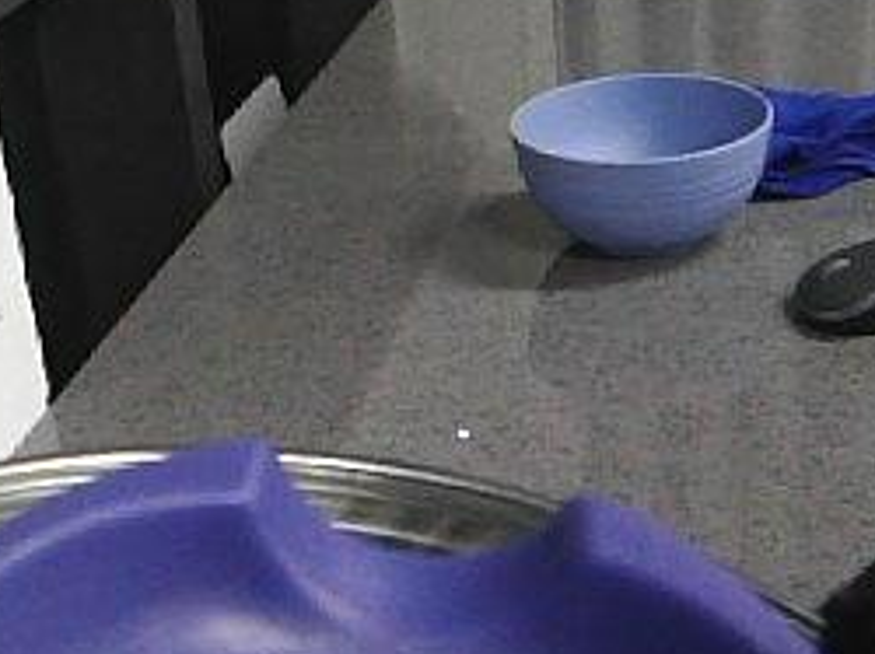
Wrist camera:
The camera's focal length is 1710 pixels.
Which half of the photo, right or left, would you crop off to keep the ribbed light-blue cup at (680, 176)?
left
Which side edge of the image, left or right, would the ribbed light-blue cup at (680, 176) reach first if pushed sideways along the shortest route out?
right
